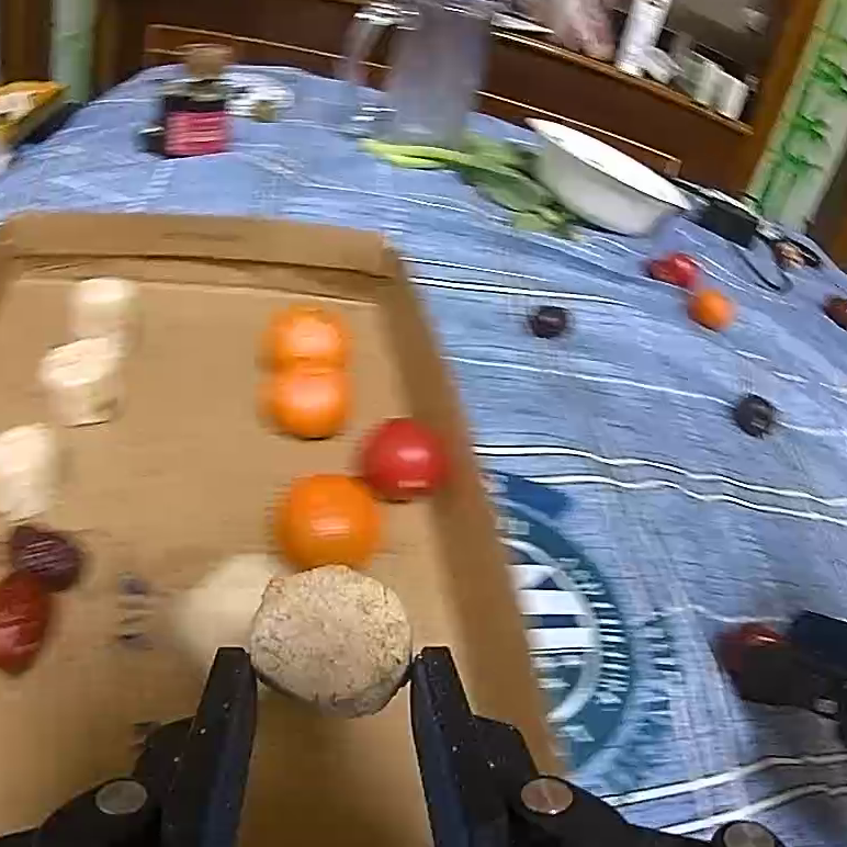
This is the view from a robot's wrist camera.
From the image, the width of the crumbly puck is estimated at 2.9 centimetres.
The camera sees the crumbly puck at a depth of 11.4 centimetres.
